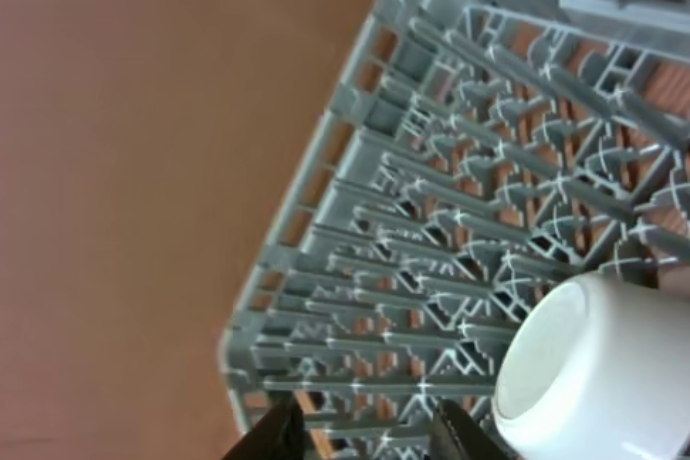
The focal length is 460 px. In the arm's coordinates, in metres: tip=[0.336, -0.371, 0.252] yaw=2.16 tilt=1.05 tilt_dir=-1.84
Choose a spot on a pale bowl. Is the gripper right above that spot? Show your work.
Pale bowl: pixel (604, 391)
Where the gripper would land: (646, 406)
Error right in the image ≈ -0.015 m
Error up in the image ≈ 0.006 m
Image right, in the arm's axes = (cos(yaw), sin(yaw)) = (cos(2.16), sin(2.16)) = (-0.556, 0.831)
Image up, in the arm's axes = (-sin(yaw), cos(yaw)) = (-0.831, -0.556)
Move = error right × image right + error up × image up = -0.015 × (-0.556, 0.831) + 0.006 × (-0.831, -0.556) = (0.003, -0.016) m
Goal = tip + move = (0.336, -0.371) + (0.003, -0.016) = (0.339, -0.387) m
Distance to move = √(0.003² + (-0.016)²) = 0.016 m
Lined up (within 0.02 m)? 0.016 < 0.02, so yes
